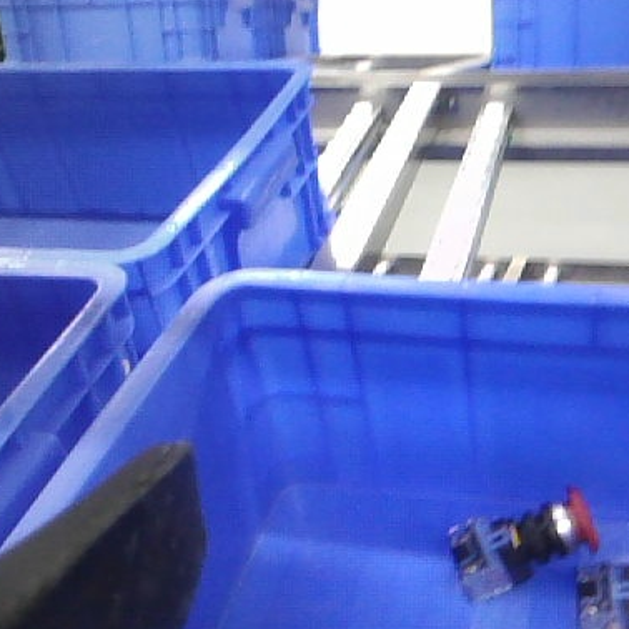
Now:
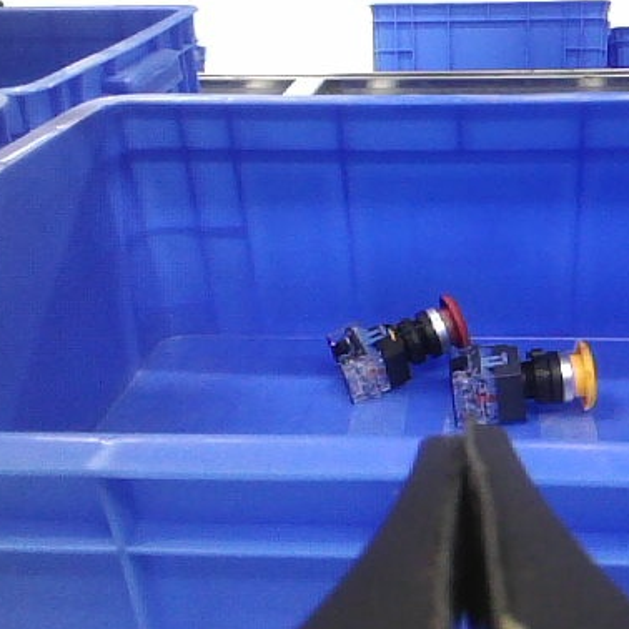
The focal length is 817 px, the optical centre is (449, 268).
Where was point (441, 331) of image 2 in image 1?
[567, 533]
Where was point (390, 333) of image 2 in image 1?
[512, 535]
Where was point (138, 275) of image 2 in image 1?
[258, 440]
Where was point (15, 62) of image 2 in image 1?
[135, 119]
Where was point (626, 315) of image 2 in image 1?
out of view
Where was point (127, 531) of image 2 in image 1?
out of view
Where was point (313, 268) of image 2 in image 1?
[433, 437]
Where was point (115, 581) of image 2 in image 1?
out of view
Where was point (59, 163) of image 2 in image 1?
[177, 384]
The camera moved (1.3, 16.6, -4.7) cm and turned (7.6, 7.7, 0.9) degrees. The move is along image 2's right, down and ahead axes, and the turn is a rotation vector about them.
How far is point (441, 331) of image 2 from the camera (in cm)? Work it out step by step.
Same point in image 1: (567, 533)
Lens distortion: small
With the camera's turn undone = (567, 533) rotated by (-7.6, -7.7, -0.9) degrees = (465, 654)
Parallax in y = 654 - 331 = 323 px
Pixels from centre = 654 - 268 = 386 px
Depth = (focal length · move down - pixels from centre · move ahead) / parallax = (817 · 16.6 - 386 · (-4.7)) / 323 = (13562.2 - (-1814.2)) / 323 = 15376.4 / 323 = 47.6 cm
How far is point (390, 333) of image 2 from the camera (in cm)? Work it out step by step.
Same point in image 1: (512, 535)
Lens distortion: small
With the camera's turn undone = (512, 535) rotated by (-7.6, -7.7, -0.9) degrees = (408, 660)
Parallax in y = 660 - 333 = 327 px
Pixels from centre = 660 - 268 = 392 px
Depth = (focal length · move down - pixels from centre · move ahead) / parallax = (817 · 16.6 - 392 · (-4.7)) / 327 = (13562.2 - (-1842.4)) / 327 = 15404.6 / 327 = 47.1 cm
